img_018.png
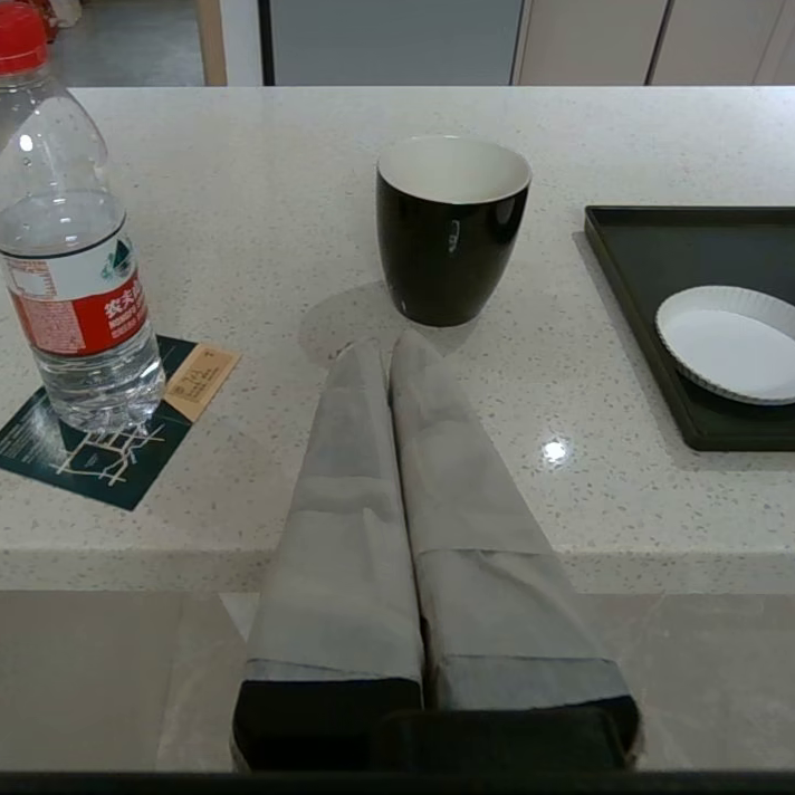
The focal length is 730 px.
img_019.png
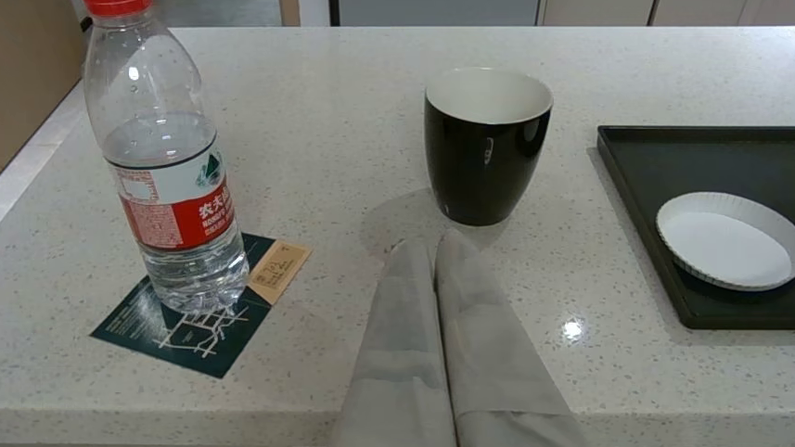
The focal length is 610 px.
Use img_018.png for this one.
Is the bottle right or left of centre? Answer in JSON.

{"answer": "left"}

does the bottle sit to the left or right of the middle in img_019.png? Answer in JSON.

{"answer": "left"}

